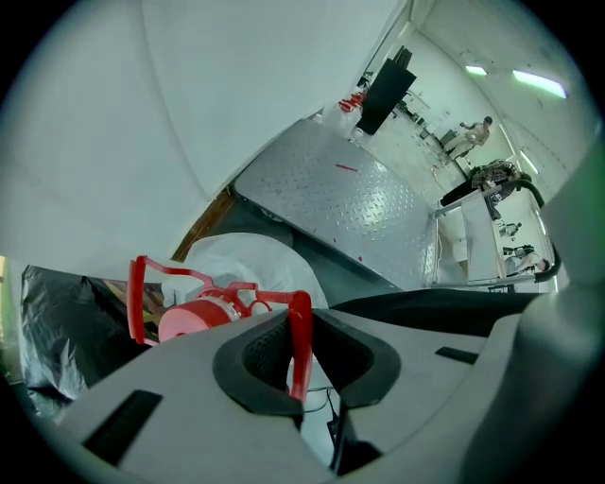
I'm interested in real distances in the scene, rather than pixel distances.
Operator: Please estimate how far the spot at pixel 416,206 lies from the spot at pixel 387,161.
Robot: 1379 mm.
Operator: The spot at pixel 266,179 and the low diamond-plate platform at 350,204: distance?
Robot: 366 mm.
